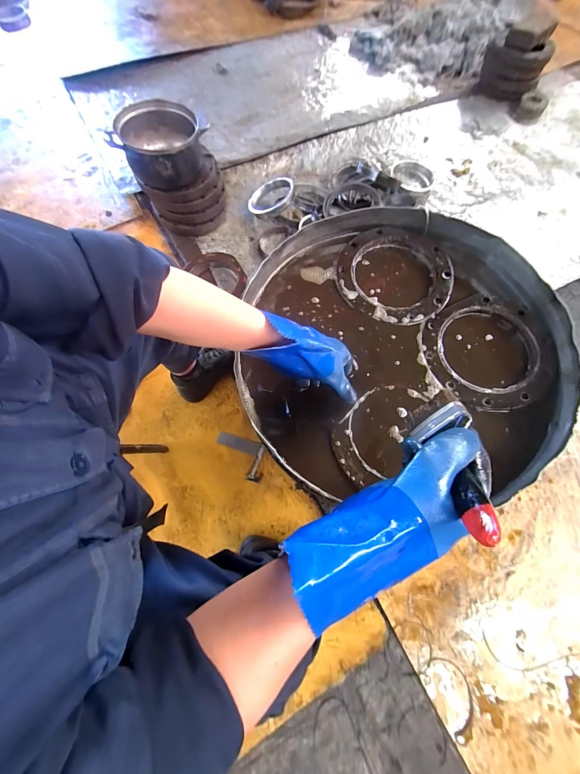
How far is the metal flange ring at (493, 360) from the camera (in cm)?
52.3
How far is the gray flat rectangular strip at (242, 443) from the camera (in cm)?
83.2
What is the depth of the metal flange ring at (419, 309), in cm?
58.2
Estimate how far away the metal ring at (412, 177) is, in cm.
111.6
